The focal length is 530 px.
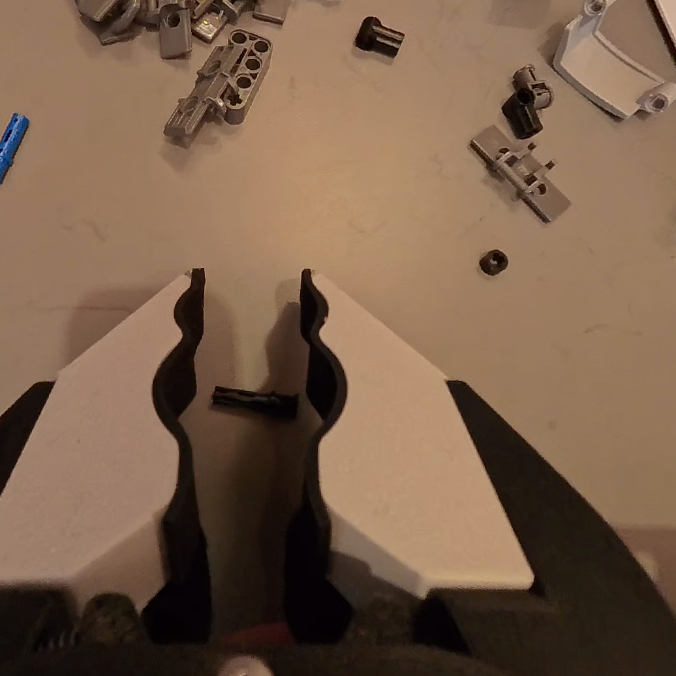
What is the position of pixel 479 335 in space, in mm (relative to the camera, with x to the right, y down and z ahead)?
(42, -2, 173)

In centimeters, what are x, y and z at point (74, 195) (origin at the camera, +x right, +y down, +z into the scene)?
(-8.3, -4.6, 15.2)

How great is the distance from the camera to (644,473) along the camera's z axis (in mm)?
173

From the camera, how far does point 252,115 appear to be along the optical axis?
175 mm

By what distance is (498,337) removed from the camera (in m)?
0.174

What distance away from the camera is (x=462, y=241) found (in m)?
0.180

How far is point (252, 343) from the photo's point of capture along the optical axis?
155mm

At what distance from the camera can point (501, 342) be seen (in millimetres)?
174

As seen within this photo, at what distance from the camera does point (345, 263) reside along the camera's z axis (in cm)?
16.9

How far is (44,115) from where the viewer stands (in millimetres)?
156

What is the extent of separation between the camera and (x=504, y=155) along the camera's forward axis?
18.3 cm
